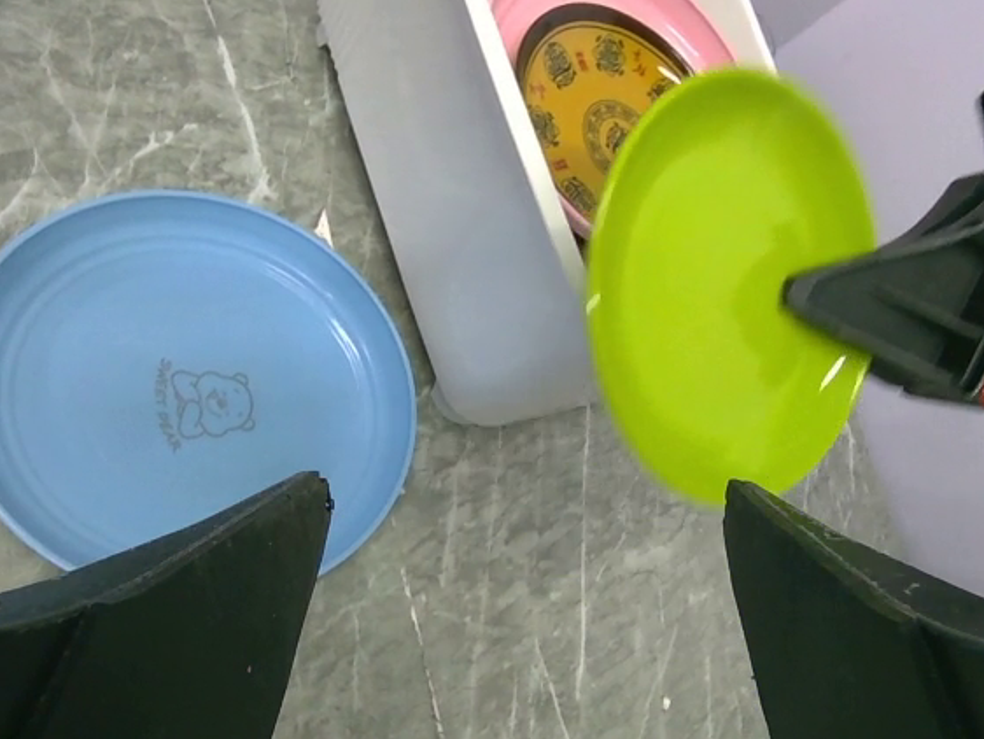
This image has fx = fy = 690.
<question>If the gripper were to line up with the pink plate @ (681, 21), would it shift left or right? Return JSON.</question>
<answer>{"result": "right"}</answer>
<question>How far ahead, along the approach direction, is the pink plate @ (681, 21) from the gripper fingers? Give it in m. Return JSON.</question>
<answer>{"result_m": 0.366}</answer>
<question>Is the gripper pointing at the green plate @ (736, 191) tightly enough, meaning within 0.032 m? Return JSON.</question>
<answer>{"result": false}</answer>
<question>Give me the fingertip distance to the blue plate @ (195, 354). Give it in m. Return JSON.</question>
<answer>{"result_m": 0.261}</answer>
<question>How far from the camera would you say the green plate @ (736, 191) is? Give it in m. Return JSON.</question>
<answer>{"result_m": 0.251}</answer>
